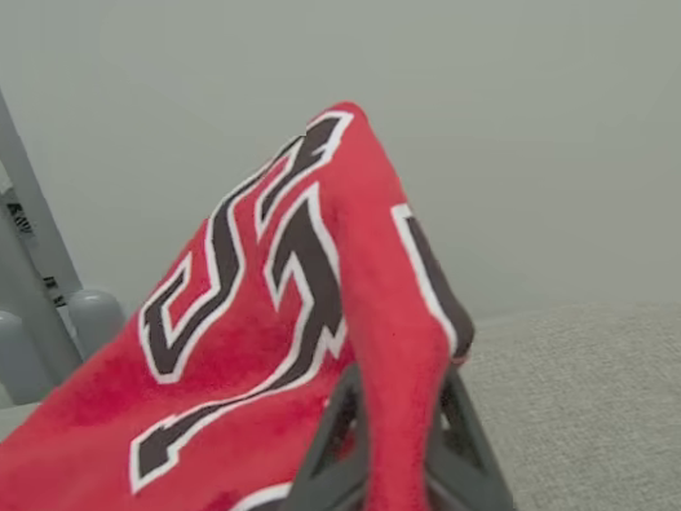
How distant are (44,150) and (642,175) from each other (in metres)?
0.488

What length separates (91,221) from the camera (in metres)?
0.520

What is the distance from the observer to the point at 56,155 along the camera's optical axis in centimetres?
48.6

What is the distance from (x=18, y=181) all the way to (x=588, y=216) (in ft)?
1.551

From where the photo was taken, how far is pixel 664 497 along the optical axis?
21.6 cm

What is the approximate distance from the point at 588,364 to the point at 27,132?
1.345ft

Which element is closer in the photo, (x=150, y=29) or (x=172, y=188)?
(x=150, y=29)

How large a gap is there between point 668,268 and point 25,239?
58.6cm

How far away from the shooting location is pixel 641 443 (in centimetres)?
23.7

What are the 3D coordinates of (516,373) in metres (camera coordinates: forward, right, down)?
(0.276, 0.078, 0.052)

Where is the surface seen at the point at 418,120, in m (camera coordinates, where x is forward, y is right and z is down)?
(0.500, 0.061, -0.105)

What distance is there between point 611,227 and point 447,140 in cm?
19.2

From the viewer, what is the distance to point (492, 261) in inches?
23.28

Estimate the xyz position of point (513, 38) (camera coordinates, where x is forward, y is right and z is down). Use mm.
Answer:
(469, 129, -161)

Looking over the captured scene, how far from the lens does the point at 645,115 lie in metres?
0.514

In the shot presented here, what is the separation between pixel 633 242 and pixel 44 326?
0.538 m

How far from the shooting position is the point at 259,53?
1.503 feet

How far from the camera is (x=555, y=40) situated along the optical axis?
18.54 inches

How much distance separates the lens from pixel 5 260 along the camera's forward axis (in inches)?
20.43
